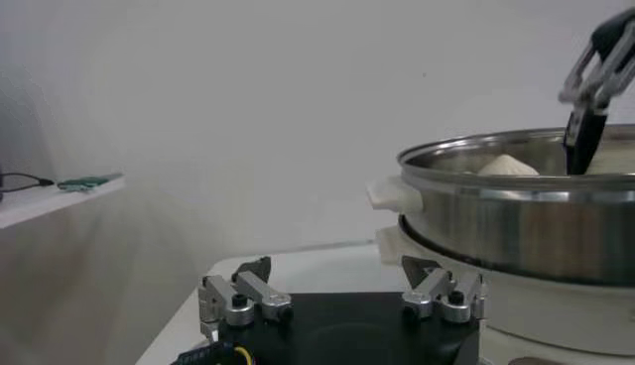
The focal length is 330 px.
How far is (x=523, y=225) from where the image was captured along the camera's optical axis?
22.3cm

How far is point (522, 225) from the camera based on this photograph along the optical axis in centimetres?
22.3

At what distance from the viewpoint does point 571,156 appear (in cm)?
23.6

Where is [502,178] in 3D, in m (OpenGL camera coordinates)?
(0.126, 0.005, -0.225)

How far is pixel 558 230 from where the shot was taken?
21.2 centimetres

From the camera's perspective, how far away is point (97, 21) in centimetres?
62.0

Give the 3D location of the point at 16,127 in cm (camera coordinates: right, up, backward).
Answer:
(-64.0, 12.2, -67.9)

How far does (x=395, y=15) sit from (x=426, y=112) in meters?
0.18

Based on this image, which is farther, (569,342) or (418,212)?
(418,212)

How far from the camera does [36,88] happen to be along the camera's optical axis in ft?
2.16

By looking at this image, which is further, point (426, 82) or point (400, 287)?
point (426, 82)

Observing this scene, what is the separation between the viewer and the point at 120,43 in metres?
0.63

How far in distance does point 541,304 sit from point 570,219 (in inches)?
2.68

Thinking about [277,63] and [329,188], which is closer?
[277,63]

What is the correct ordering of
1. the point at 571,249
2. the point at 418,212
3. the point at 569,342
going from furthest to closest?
the point at 418,212 > the point at 569,342 > the point at 571,249

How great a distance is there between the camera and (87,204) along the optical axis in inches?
28.06

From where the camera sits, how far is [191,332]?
468 millimetres

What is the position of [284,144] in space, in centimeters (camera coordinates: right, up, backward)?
(-7.3, 8.3, -65.7)

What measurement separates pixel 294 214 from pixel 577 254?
1.743 feet

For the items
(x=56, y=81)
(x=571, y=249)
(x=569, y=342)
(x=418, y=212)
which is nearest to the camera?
(x=571, y=249)

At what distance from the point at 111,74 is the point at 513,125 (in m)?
0.79

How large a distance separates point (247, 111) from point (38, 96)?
43.7 cm

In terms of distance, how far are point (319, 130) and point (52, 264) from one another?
27.54 inches
